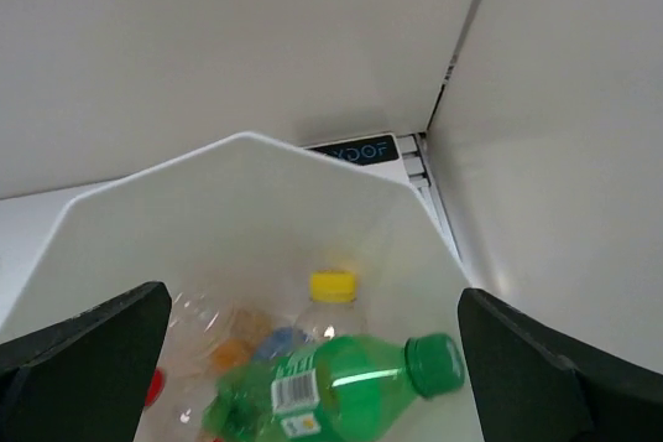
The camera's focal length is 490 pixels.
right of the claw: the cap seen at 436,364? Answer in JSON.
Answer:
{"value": true}
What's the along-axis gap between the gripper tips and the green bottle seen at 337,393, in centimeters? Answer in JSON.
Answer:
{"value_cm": 1.9}
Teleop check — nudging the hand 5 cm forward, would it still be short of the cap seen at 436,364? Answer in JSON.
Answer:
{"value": false}
